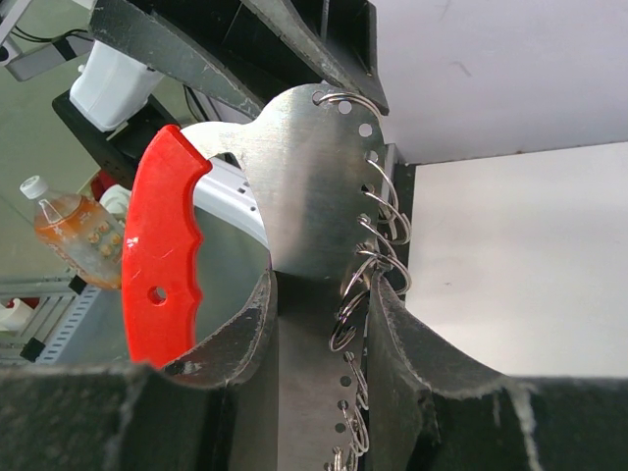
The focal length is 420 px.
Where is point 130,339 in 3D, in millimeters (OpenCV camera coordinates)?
(-67, 38, 158)

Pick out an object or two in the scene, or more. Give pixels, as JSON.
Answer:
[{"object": "keyring", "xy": [158, 255]}]

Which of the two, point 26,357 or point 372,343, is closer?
point 372,343

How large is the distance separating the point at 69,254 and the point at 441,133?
594mm

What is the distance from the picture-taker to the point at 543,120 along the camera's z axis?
2.058 ft

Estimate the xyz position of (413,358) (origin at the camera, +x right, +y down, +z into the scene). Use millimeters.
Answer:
(19, 23, 78)

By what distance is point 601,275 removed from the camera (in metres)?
0.44

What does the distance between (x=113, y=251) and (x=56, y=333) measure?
0.16 m

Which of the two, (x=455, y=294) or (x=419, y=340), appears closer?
(x=419, y=340)

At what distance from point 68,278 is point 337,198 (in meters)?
0.73

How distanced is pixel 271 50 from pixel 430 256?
0.41 meters

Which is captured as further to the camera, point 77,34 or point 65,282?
point 65,282

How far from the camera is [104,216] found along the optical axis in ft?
2.06

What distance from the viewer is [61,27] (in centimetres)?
63.4

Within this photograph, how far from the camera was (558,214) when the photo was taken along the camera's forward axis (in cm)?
51.7

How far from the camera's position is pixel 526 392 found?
0.03 m

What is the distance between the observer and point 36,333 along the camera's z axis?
26.88 inches

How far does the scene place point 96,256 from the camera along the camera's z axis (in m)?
0.62
